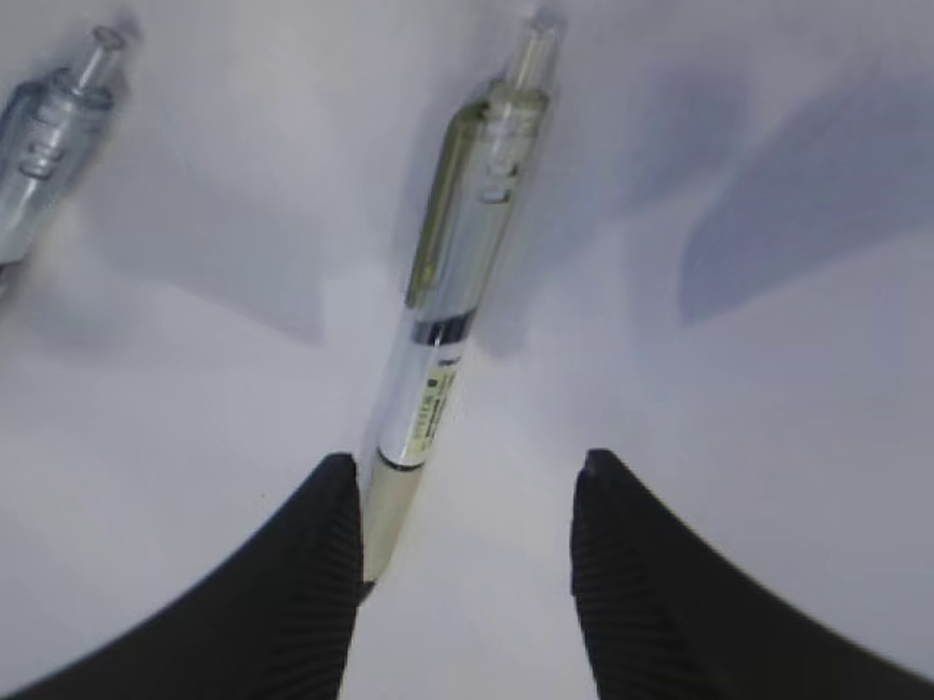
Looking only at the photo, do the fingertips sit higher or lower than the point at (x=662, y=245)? Lower
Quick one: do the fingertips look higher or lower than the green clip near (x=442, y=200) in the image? Lower
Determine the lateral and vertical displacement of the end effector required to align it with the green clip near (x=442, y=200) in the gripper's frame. Left: 0.3 cm and up: 3.9 cm
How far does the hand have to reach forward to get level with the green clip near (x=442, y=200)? Roughly 3.1 cm
